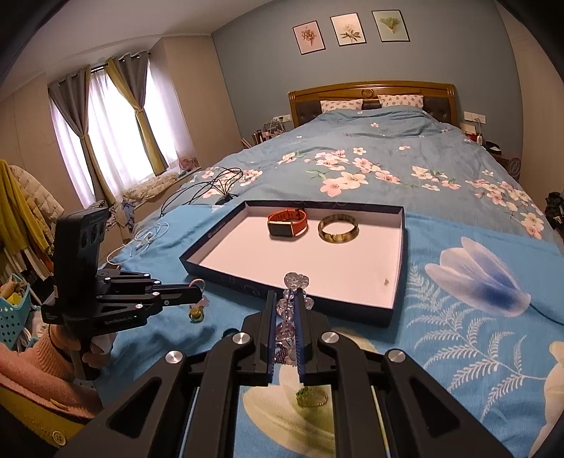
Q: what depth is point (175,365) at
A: about 0.060 m
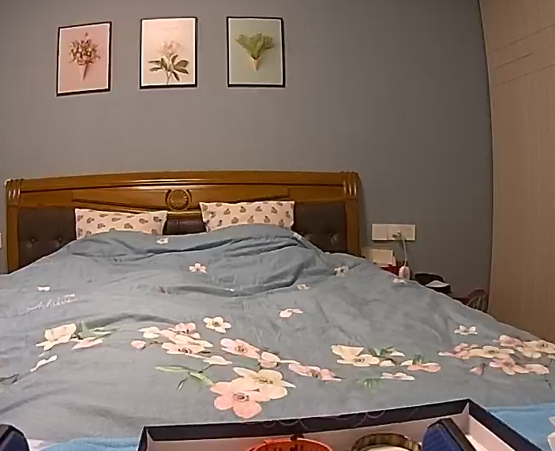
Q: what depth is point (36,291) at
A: about 1.363 m
